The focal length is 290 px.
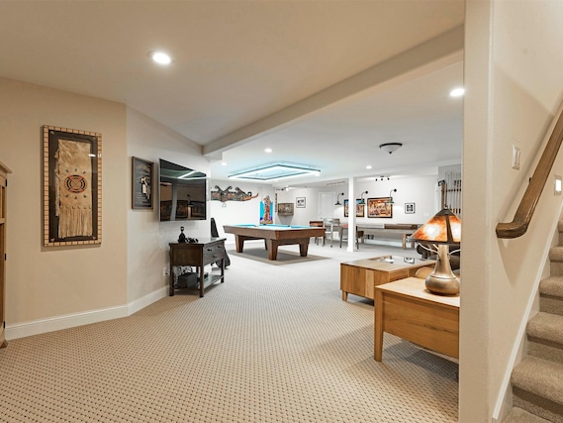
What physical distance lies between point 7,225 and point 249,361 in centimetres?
249

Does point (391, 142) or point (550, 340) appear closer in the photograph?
point (550, 340)

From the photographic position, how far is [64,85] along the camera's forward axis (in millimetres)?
2845

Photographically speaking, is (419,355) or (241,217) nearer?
(419,355)

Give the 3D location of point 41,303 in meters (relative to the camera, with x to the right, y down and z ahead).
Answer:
(-2.30, 0.88, 2.84)

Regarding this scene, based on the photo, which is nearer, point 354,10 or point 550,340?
point 550,340

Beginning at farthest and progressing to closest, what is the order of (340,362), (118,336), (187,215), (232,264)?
(232,264) → (187,215) → (118,336) → (340,362)

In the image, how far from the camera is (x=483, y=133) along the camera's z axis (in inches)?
51.2

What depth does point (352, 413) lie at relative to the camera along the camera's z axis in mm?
1664

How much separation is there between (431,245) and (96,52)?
2892mm

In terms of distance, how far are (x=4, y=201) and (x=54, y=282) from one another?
0.91m

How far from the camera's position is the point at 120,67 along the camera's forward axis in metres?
2.50

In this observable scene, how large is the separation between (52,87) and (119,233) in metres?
1.56

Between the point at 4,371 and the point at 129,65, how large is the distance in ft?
8.21

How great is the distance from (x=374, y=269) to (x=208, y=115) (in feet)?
9.13

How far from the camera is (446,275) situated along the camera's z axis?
1.98m

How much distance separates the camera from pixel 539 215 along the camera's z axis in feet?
5.71

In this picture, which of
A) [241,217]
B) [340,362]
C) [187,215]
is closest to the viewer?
[340,362]

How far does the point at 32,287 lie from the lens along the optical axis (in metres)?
2.81

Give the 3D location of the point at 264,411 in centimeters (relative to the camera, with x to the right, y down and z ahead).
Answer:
(-10, 115, 169)

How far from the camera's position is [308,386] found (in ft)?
6.33

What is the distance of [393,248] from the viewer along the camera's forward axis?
383 inches

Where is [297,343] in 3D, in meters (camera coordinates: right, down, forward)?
(0.14, 1.15, 2.57)
